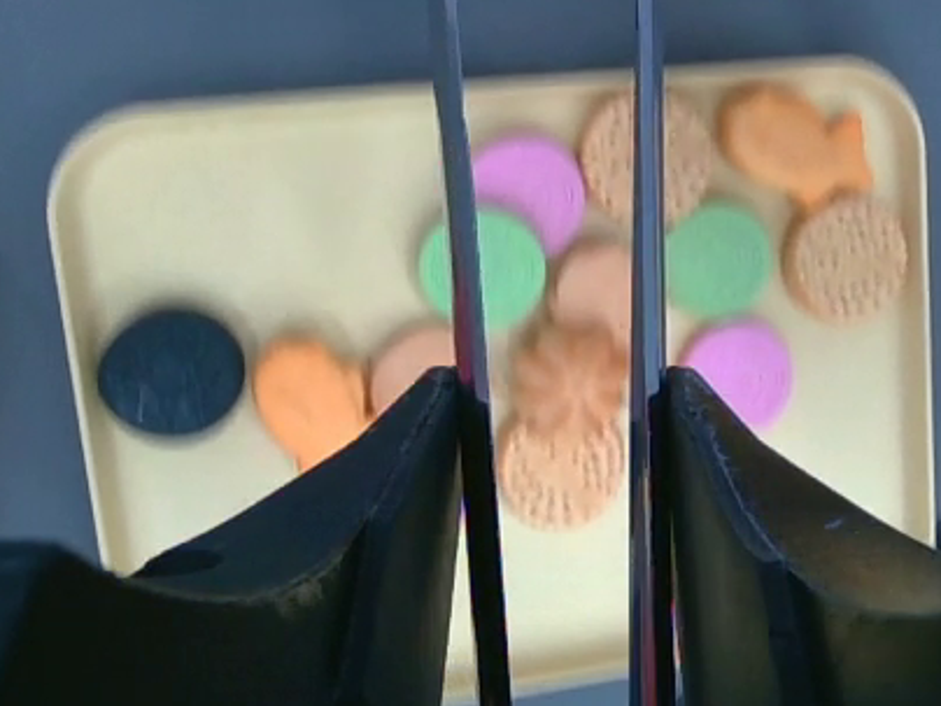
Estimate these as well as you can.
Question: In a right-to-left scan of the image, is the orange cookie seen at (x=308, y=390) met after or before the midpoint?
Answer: After

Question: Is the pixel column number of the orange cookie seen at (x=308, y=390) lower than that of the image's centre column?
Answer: Yes

